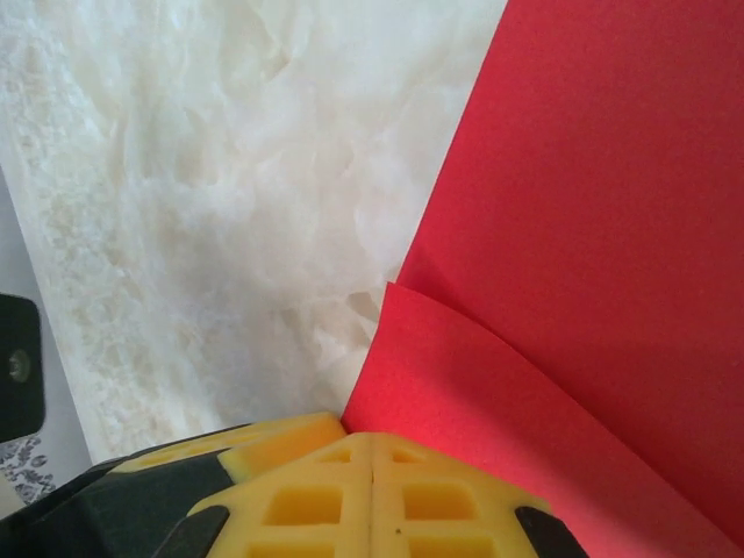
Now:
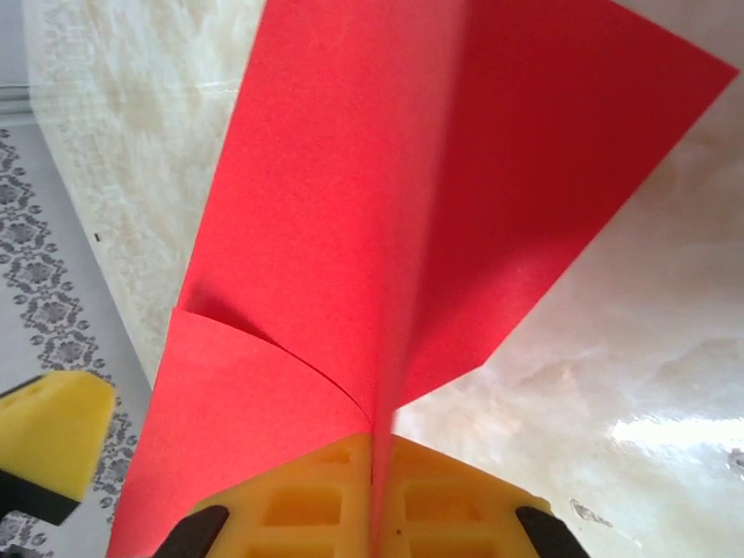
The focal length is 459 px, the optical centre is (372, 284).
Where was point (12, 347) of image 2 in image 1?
out of view
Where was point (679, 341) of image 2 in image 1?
out of view
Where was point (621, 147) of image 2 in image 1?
out of view
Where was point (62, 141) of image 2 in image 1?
out of view
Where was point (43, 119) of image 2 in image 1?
out of view
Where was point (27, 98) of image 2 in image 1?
out of view
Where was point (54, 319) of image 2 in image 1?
out of view
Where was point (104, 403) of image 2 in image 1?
moved
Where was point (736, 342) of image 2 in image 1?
out of view
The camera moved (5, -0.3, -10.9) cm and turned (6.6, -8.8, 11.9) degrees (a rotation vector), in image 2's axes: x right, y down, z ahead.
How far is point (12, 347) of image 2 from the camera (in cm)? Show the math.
In image 1: out of view, so can't triangulate
Depth by eye: about 58.1 cm
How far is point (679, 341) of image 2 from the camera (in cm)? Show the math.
In image 1: out of view, so can't triangulate
Depth by eye: about 10.2 cm
